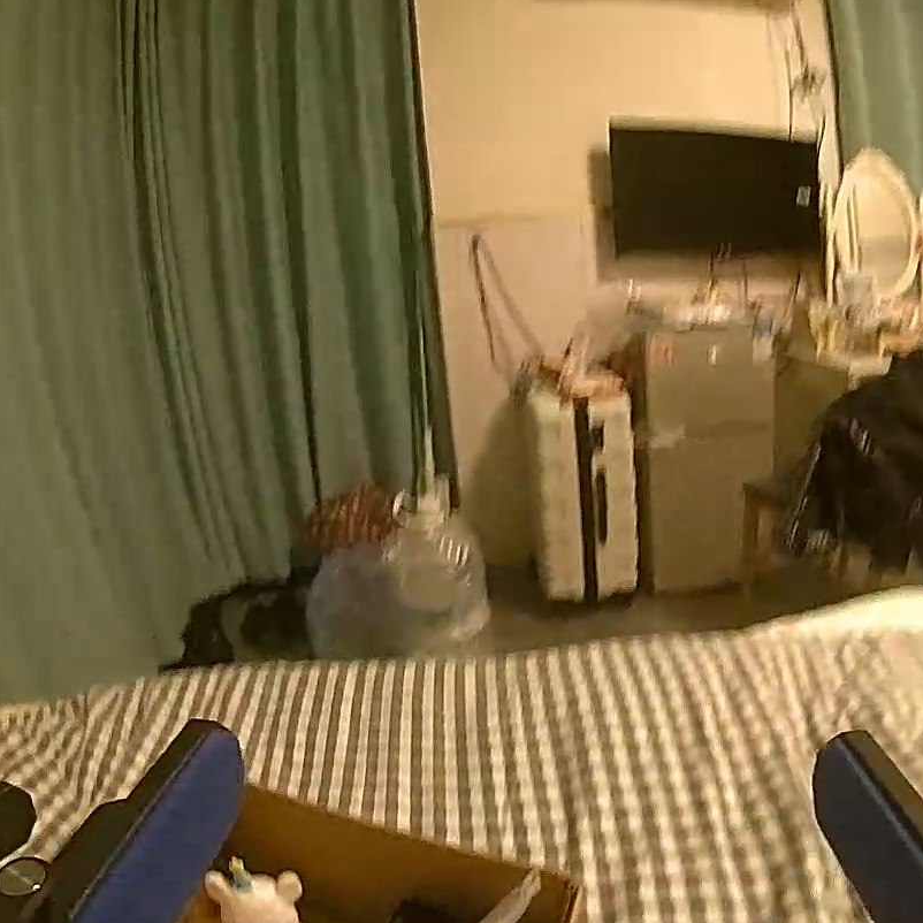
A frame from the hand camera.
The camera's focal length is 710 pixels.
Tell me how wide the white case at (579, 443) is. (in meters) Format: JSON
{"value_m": 0.289}
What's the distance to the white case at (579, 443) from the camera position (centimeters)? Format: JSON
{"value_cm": 191.5}
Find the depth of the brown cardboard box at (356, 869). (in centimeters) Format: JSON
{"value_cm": 35.0}
